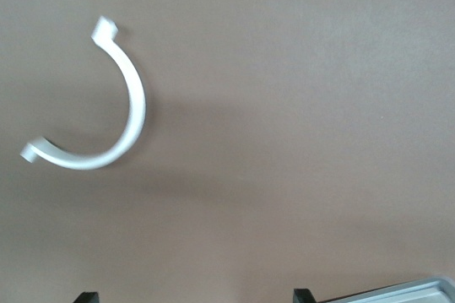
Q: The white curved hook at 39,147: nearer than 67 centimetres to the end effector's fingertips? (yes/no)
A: Yes.
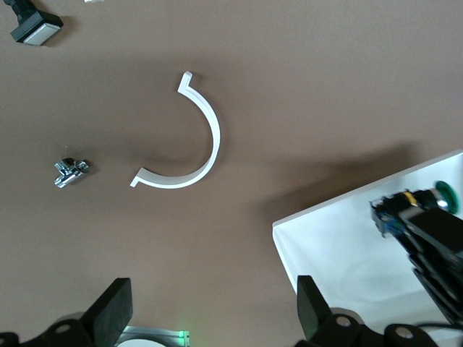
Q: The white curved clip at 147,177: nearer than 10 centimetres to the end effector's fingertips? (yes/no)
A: No.
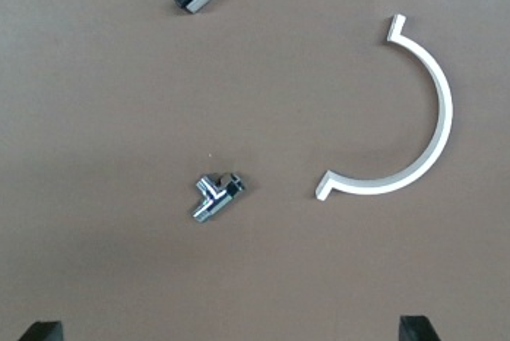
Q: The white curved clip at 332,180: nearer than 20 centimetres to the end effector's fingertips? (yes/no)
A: No.
